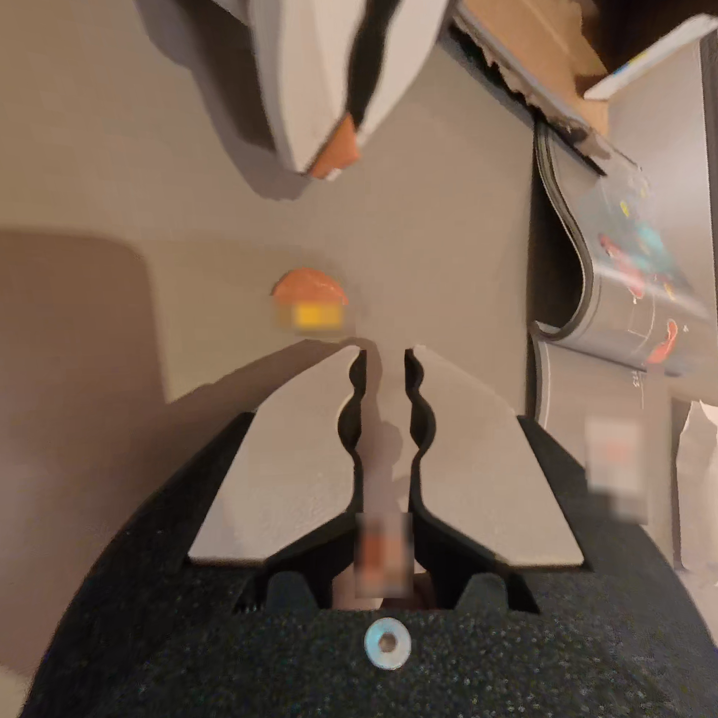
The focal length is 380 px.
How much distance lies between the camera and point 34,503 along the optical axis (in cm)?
11.3

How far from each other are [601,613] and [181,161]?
171mm

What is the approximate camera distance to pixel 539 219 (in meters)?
0.230

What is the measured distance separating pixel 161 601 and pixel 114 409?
3.29 inches

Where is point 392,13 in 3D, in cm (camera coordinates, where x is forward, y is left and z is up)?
(11.3, -1.0, 9.7)

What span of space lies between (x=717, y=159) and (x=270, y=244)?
473 mm

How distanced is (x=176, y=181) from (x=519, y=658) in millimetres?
162

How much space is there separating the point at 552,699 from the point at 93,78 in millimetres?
193

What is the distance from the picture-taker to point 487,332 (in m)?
0.199

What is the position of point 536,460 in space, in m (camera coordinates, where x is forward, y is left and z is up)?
(0.079, -0.039, -0.022)

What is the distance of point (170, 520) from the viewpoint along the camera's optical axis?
7.0cm

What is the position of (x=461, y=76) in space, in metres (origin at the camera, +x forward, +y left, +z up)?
(0.214, -0.058, 0.153)

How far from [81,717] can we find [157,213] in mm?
134

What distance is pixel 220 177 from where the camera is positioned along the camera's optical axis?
14.9 cm

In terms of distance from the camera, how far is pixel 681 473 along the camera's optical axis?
261 mm

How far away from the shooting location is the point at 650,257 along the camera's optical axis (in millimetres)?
237

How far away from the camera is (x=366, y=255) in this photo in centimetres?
17.3

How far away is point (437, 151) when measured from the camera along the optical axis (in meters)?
0.200
